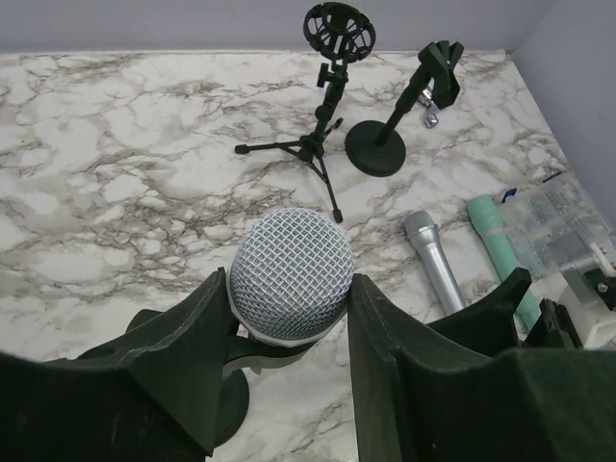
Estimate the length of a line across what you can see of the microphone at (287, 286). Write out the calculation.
Real span: about 5.1 cm
Opposite edges: (277, 345), (302, 209)
Apparent span = sqrt((302 - 277)^2 + (345 - 209)^2) = 138 px
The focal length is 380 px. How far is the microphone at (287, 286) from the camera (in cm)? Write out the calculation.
Depth = focal length * real span / apparent span = 380 * 5.1 / 138 = 14.0 cm
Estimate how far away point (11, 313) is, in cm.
43.8
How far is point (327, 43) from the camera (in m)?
0.468
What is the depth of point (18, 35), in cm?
55.6
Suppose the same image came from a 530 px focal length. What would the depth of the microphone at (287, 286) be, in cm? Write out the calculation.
Depth = focal length * real span / apparent span = 530 * 5.1 / 138 = 19.6 cm
